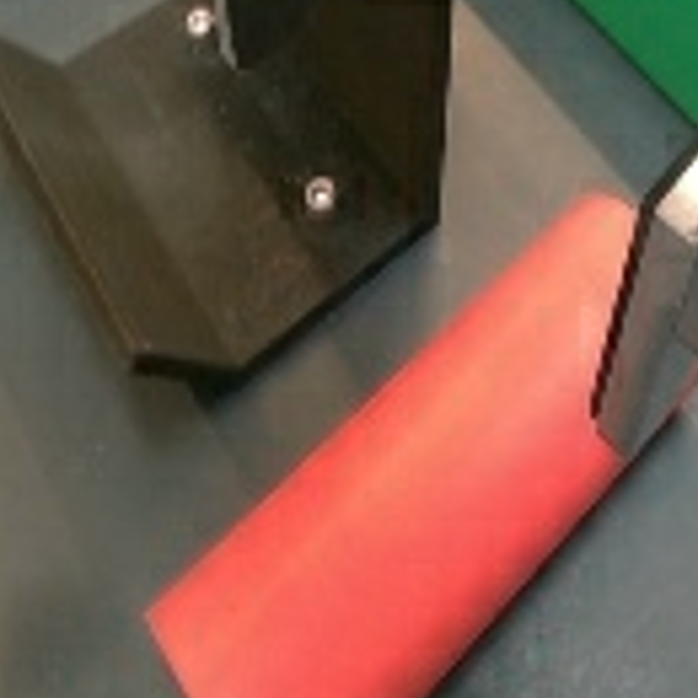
depth to point <330, 228> ... 26.6 cm
point <652, 442> camera distance ... 23.8 cm
point <620, 8> camera distance ... 29.6 cm
est. distance point <77, 169> to point <620, 8> ... 19.0 cm
range to point <131, 238> ... 25.2 cm
farther from viewpoint point <287, 67> vs point <77, 169> ... point <287, 67>
range to point <51, 491> ... 24.1 cm
